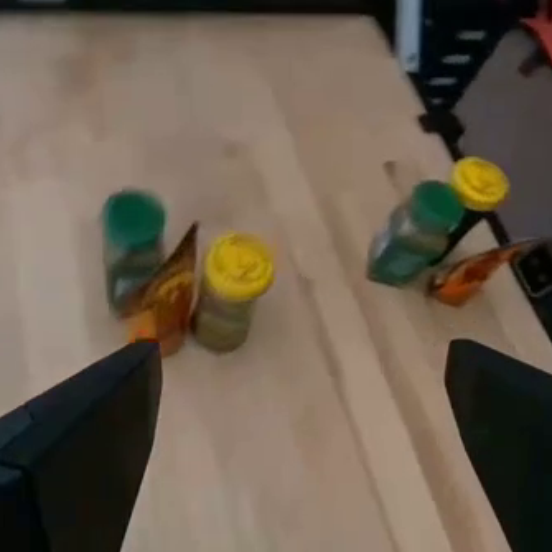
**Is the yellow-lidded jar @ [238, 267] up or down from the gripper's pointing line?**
Go down.

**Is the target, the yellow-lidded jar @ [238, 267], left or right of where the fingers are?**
The yellow-lidded jar @ [238, 267]? left.

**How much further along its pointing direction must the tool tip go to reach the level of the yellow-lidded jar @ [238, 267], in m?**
0.241 m from the fingertips.

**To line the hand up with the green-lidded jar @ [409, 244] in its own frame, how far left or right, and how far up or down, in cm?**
It's 11.6 cm to the right and 7.3 cm down in the gripper's frame.

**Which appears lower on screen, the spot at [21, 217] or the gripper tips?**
In the frame, the gripper tips appear lower than the spot at [21, 217].

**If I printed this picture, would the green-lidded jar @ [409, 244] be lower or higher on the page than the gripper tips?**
In the picture, the green-lidded jar @ [409, 244] appears higher than the gripper tips.

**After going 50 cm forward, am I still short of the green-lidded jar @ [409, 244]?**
no

